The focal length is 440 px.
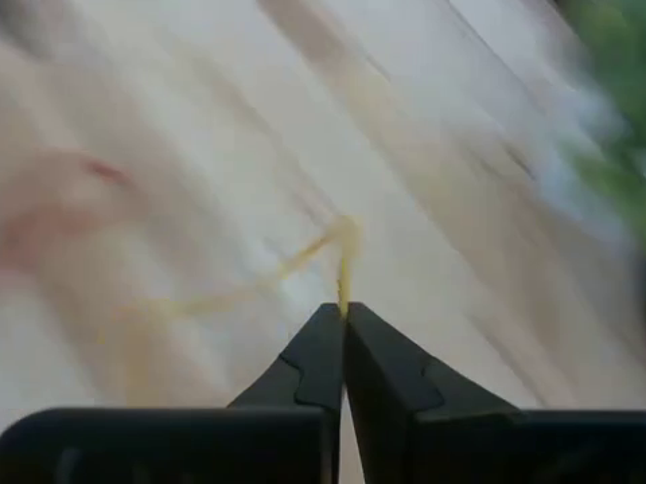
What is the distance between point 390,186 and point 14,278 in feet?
0.58

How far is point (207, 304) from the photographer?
18.4 centimetres

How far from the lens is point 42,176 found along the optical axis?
0.592ft

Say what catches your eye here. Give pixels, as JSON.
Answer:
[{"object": "yellow-orange band", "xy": [260, 285]}]

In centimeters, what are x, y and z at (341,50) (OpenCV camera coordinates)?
(1.0, -11.3, 25.9)

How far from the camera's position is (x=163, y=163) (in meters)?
0.20

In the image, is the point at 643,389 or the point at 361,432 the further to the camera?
the point at 643,389

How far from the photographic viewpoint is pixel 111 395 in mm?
160

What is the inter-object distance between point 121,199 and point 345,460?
0.480 feet

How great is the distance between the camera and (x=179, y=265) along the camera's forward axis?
0.19m

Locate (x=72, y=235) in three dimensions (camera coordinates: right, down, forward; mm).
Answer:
(-105, -3, 176)

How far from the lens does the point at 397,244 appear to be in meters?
0.22

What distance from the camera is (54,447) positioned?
0.04 metres

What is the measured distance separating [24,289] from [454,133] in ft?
0.77

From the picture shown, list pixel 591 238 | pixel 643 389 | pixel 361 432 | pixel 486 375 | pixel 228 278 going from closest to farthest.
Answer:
pixel 361 432 < pixel 228 278 < pixel 486 375 < pixel 643 389 < pixel 591 238

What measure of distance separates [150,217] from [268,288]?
61mm

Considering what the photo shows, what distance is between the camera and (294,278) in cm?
20.0

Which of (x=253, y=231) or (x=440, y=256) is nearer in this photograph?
(x=253, y=231)
